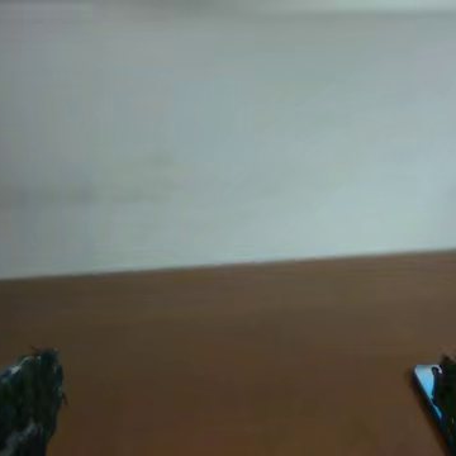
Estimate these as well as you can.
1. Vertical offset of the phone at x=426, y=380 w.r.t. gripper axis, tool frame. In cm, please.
The phone at x=426, y=380 is 22.8 cm down.
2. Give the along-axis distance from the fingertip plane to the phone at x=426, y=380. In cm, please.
Roughly 21.5 cm.
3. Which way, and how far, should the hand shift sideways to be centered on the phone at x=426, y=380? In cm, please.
It's 16.2 cm right.
